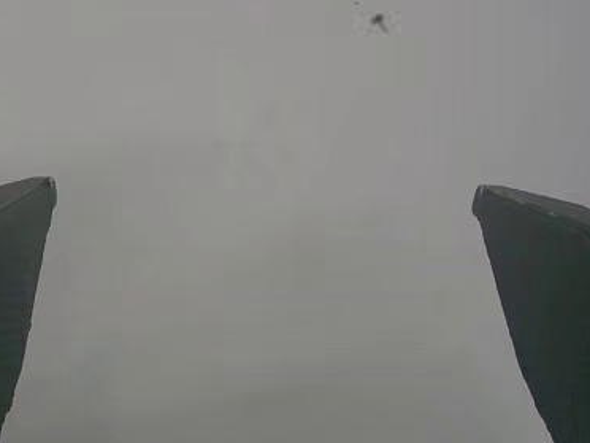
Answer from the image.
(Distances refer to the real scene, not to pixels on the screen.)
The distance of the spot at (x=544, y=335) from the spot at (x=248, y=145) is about 0.09 m.
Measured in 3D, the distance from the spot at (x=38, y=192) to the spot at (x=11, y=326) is 0.02 m.
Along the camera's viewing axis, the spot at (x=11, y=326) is 0.08 m out.
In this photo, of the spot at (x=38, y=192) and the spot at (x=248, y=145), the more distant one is the spot at (x=248, y=145).
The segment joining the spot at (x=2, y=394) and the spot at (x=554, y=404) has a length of 0.07 m.
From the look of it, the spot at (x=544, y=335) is 0.08 m from the camera.
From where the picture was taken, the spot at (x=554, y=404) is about 0.08 m away.
